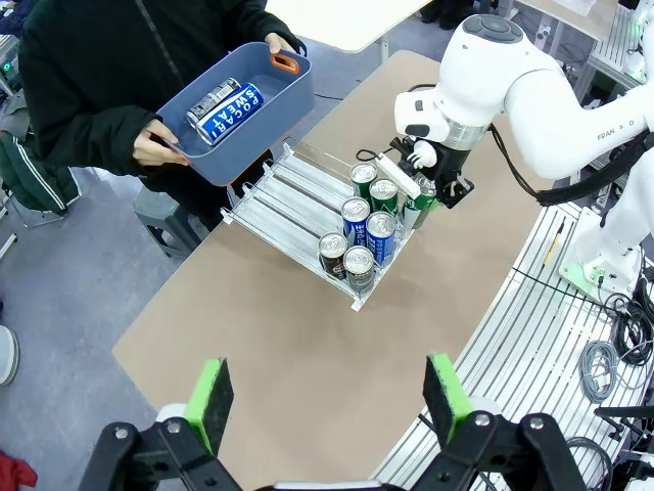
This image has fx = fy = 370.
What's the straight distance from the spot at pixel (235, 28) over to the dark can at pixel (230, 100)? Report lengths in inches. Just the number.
10.5
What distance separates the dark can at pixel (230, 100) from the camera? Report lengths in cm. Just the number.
62.8
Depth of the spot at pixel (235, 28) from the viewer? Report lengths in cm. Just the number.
73.5
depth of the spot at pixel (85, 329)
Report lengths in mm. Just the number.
1713
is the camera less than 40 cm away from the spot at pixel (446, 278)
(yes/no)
no
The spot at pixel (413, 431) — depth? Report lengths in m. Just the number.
0.703
